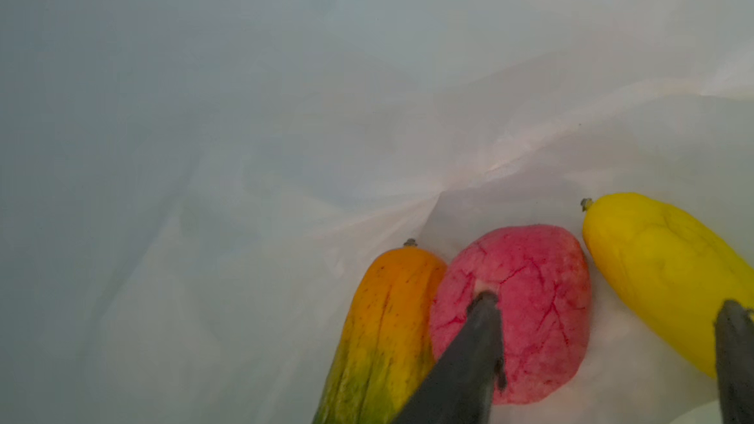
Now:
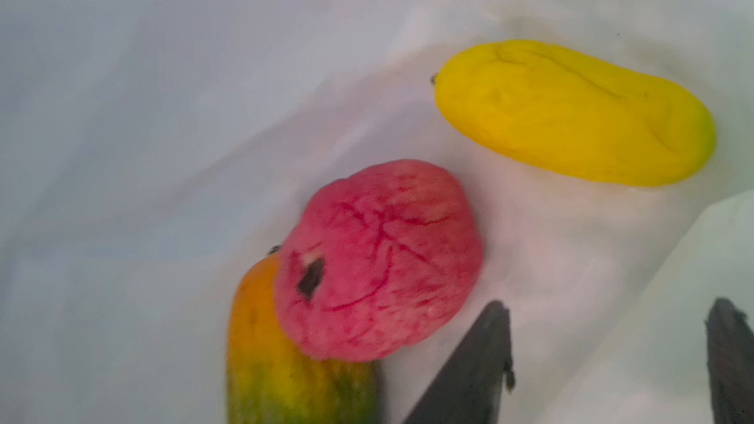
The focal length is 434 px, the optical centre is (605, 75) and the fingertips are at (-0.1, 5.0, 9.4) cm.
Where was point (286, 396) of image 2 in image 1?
[396, 399]
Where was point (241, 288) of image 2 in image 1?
[377, 266]
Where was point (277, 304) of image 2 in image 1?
[434, 311]
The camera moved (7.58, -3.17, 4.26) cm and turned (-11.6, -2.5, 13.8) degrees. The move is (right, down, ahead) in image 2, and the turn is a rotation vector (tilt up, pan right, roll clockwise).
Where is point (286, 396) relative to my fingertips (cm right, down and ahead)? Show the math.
In image 1: (396, 399)
Lens distortion: small
Without the rotation = (396, 399) rotated by (11.6, 2.5, -13.8) degrees = (504, 307)
Parallax in x = 504 - 286 = 218 px
Pixels from centre = 504 - 605 = -101 px
Depth = (focal length × move right - pixels from centre × move ahead) / parallax = (434 × 7.58 - (-101) × 4.26) / 218 = (3289.72 - (-430.26)) / 218 = 3719.98 / 218 = 17.1 cm
Right of the camera ≈ -12.7 cm
Down from the camera ≈ 11.9 cm
From the fingertips = (right, down, depth) - fingertips = (-12.7, 11.9, 17.1) - (-0.1, 5.0, 9.4) = (-12.6, 6.9, 7.7) cm
Between the fingers? no
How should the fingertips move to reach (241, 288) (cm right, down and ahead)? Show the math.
In image 1: (377, 266)
Lens distortion: small
Without the rotation = (377, 266) rotated by (11.6, 2.5, -13.8) degrees = (453, 208)
Parallax in x = 453 - 241 = 212 px
Pixels from centre = 453 - 605 = -152 px
Depth = (focal length × move right - pixels from centre × move ahead) / parallax = (434 × 7.58 - (-152) × 4.26) / 212 = (3289.72 - (-647.52)) / 212 = 3937.24 / 212 = 18.6 cm
Right of the camera ≈ -15.7 cm
Down from the camera ≈ 8.6 cm
From the fingertips = (right, down, depth) - fingertips = (-15.7, 8.6, 18.6) - (-0.1, 5.0, 9.4) = (-15.6, 3.6, 9.2) cm
Between the fingers? no
